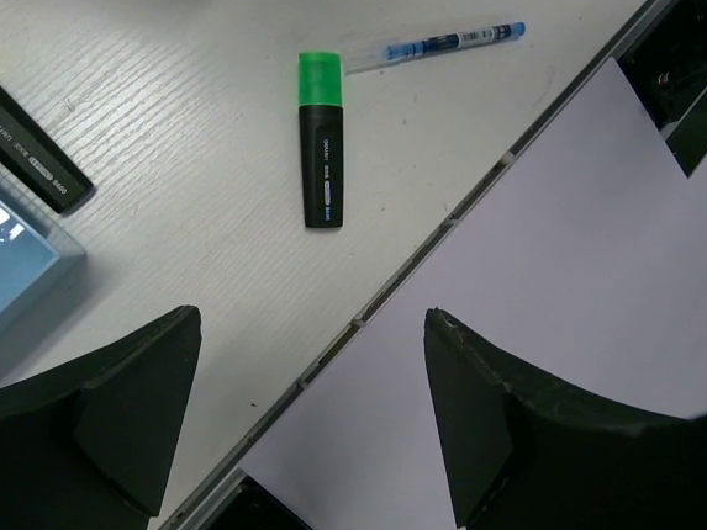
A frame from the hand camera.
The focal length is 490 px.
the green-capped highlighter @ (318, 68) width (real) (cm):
2.5
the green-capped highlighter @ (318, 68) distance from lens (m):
0.286
